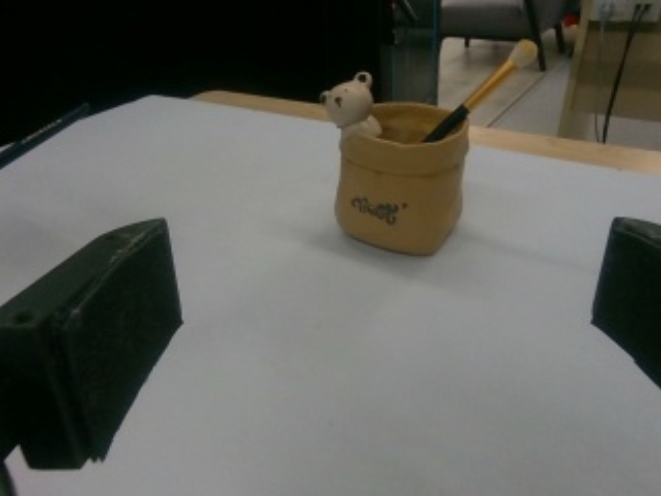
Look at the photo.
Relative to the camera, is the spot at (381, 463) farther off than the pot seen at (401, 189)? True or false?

False

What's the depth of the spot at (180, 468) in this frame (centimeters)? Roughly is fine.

19

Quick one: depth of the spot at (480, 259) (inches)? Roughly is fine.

11

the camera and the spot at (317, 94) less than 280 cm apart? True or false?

True

